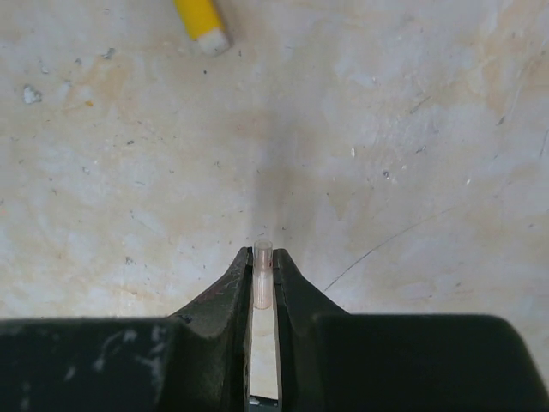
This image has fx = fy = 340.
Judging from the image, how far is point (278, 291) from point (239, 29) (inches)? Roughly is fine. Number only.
4

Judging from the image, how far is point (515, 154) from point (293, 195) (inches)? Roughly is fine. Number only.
4

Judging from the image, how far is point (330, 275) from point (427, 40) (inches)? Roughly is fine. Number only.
4

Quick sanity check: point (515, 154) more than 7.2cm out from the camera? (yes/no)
Yes

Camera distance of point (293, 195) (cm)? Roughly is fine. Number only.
16

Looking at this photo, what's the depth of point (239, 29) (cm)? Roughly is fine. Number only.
13

